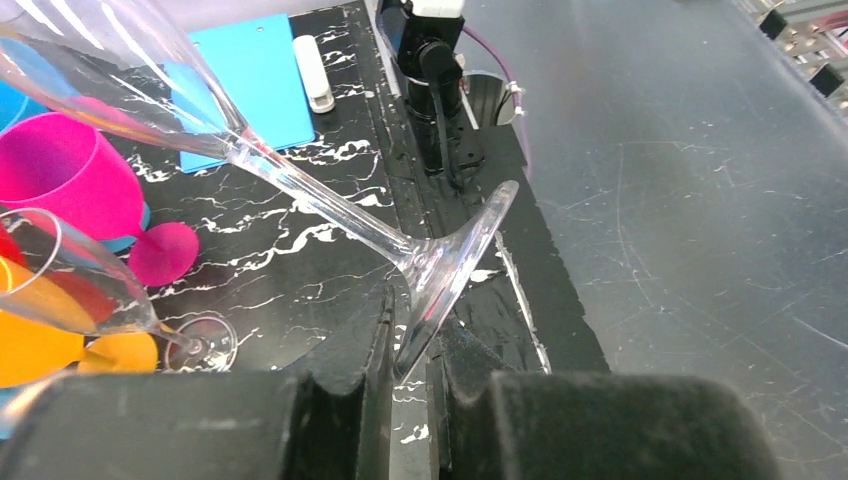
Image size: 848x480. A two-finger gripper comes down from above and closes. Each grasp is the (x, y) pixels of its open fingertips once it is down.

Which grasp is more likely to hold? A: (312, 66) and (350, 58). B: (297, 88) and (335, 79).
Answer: B

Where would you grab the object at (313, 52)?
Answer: [[296, 85], [333, 76]]

